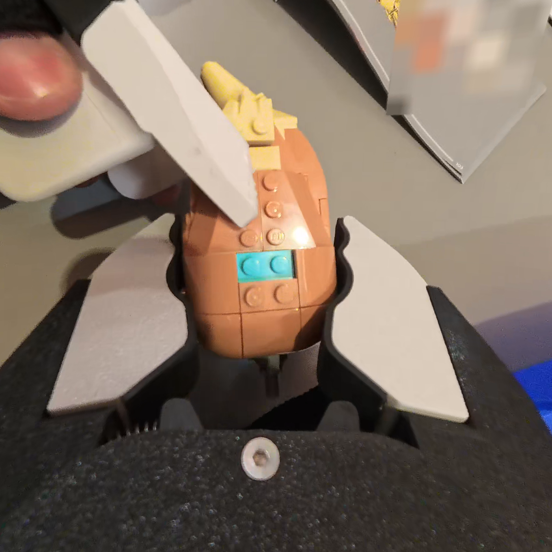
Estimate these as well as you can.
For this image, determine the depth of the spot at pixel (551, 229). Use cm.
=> ~22.0 cm
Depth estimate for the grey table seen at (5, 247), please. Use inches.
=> ~5.5 in
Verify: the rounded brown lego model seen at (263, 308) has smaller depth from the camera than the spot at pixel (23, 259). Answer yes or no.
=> Yes
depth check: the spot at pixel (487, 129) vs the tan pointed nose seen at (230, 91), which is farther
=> The spot at pixel (487, 129)
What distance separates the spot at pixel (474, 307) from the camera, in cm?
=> ~19.5 cm
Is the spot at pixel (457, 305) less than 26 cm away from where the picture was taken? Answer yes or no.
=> Yes
